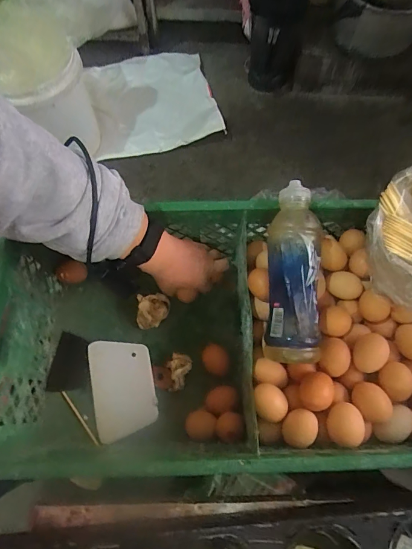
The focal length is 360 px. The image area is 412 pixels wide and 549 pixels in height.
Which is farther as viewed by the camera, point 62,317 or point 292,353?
point 62,317

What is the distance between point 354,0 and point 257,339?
1201 mm

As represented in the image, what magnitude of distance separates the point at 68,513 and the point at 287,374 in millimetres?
290

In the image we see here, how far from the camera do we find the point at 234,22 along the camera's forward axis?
1.34 meters

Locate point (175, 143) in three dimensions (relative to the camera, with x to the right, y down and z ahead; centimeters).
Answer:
(-11.5, -49.6, 135.9)

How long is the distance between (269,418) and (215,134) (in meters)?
1.15

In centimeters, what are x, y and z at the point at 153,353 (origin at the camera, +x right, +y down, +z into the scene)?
(-8.5, 12.7, 58.1)

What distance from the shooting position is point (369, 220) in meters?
0.41

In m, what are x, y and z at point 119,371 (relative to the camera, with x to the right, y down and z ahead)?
(-0.133, 0.151, 0.560)

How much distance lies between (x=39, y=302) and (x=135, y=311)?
0.14m

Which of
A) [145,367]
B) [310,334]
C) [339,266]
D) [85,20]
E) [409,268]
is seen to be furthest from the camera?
[85,20]

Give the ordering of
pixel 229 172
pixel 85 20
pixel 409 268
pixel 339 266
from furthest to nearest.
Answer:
pixel 229 172
pixel 85 20
pixel 339 266
pixel 409 268

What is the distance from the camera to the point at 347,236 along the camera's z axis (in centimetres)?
54.2

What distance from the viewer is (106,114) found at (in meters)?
1.51

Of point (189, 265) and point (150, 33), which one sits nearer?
point (189, 265)

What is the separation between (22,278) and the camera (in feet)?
1.67

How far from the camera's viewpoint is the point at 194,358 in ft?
1.88

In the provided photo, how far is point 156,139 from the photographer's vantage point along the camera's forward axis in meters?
1.37

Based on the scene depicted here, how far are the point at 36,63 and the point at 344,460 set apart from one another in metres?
1.15

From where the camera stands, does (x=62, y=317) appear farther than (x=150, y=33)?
No

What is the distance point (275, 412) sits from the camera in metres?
0.44

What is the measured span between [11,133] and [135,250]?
184 millimetres

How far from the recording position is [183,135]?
137.2 cm
